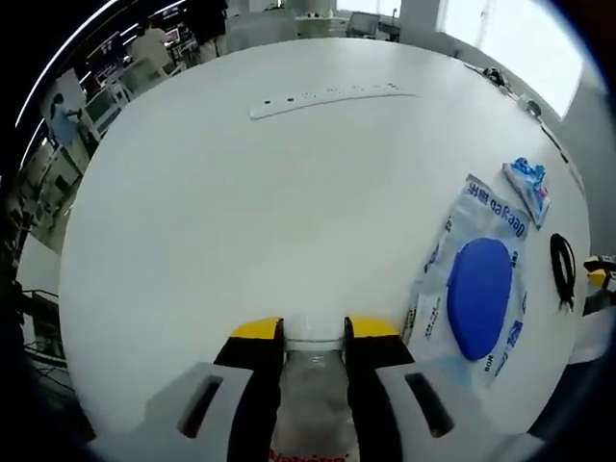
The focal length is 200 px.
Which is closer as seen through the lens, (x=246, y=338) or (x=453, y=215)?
(x=246, y=338)

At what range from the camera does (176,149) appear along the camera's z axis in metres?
0.213

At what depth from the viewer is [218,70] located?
379mm

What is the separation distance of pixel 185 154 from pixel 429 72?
2.092 feet

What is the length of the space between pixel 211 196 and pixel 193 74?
56.9 centimetres

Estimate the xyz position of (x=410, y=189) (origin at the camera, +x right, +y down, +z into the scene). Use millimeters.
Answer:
(90, -38, 174)

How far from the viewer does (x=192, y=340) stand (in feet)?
0.376

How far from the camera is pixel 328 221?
0.159 metres

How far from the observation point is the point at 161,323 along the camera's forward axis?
0.118m

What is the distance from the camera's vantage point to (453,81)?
382 millimetres

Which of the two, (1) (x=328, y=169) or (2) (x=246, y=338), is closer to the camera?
(2) (x=246, y=338)

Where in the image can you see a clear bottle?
(313, 385)

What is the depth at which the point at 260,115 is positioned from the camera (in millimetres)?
233

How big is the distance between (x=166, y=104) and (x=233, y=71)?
18.0 cm

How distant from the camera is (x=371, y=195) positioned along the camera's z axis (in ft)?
0.558

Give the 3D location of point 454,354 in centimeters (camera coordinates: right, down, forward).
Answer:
(9.8, 8.7, 9.5)

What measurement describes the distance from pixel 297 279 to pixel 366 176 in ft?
0.364

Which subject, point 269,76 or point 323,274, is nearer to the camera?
point 323,274
